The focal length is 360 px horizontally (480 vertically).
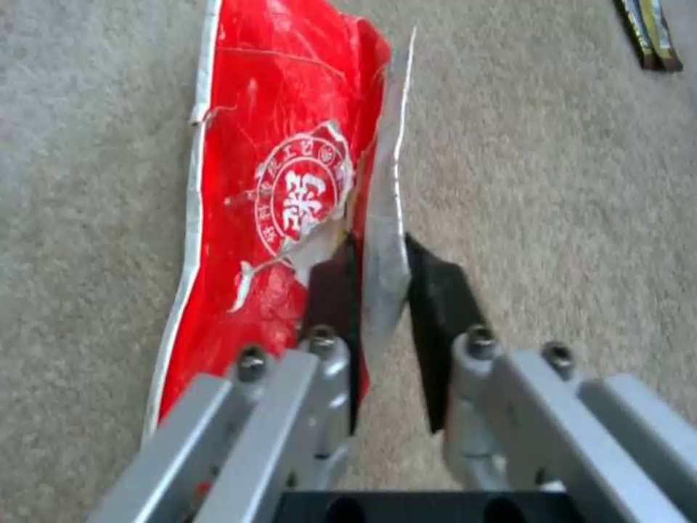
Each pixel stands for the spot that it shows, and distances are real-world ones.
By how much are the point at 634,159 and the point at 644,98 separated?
0.070 meters

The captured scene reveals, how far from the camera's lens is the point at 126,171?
0.163m

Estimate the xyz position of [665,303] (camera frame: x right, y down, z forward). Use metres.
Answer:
(0.258, 0.025, 0.291)

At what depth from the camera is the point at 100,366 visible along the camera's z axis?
0.142 meters

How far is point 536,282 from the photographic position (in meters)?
0.242

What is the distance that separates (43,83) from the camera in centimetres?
15.8

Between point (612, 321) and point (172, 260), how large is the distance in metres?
0.295

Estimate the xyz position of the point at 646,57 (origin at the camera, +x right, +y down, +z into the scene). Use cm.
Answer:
(29.7, -15.5, 35.6)

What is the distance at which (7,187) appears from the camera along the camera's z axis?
0.475 ft

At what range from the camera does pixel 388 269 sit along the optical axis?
11.8 centimetres

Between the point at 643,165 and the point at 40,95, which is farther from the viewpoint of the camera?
the point at 643,165

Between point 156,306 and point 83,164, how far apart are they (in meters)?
0.058

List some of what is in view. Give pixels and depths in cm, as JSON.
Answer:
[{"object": "red snack packet", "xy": [276, 197], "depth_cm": 15.1}]

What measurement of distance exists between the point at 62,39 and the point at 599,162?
37.4 centimetres

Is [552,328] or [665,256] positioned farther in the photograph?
[665,256]

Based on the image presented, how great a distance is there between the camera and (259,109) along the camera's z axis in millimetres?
158

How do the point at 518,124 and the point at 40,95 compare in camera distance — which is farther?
the point at 518,124

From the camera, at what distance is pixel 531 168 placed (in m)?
0.268
